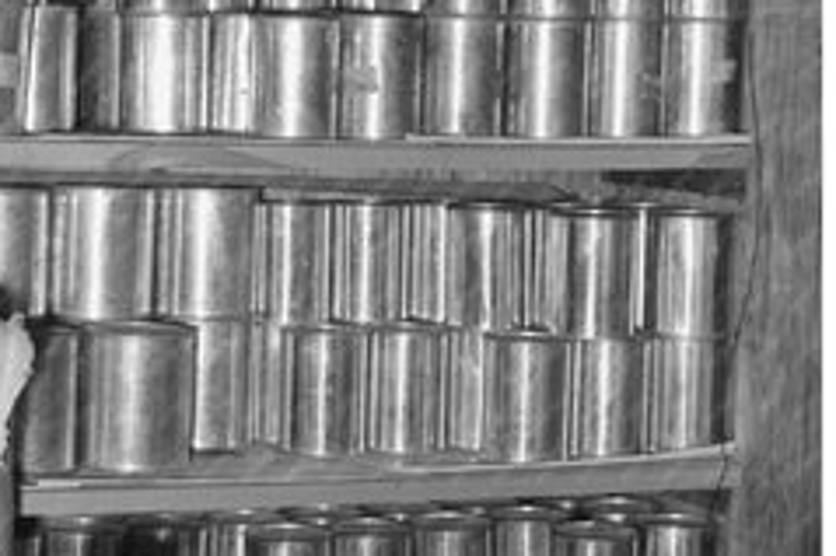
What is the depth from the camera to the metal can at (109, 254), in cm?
276.0
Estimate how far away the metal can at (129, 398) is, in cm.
274.2
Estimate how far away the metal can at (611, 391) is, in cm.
296.5
